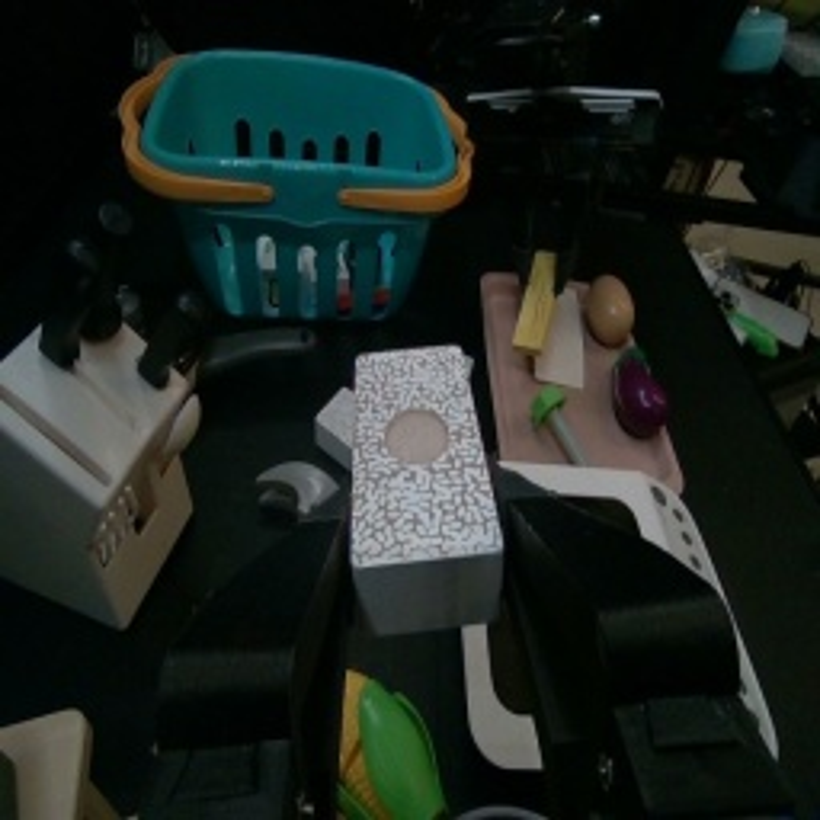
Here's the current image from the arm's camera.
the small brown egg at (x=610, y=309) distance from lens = 49.0 centimetres.
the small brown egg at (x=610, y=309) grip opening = 4.5 centimetres.
